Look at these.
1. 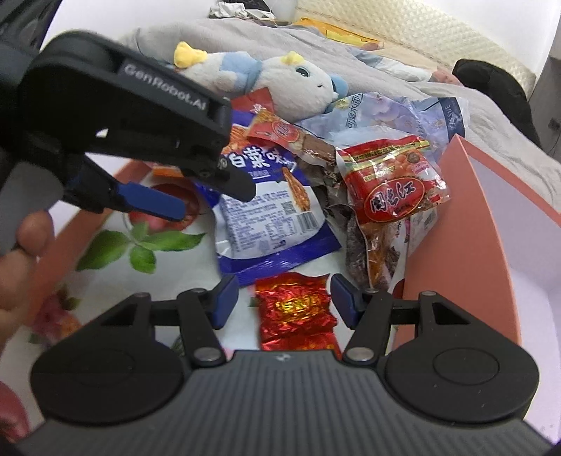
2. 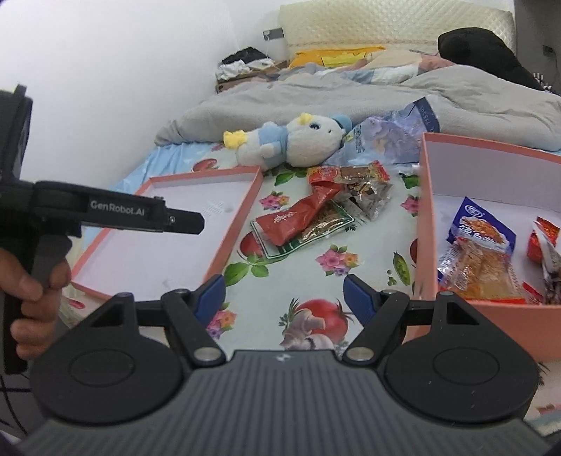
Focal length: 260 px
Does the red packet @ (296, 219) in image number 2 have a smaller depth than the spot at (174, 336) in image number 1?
no
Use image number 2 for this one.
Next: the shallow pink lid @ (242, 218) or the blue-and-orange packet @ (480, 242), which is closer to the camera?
the blue-and-orange packet
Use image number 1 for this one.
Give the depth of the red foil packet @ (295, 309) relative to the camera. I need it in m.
0.166 metres
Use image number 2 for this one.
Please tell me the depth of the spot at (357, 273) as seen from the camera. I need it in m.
0.325 metres
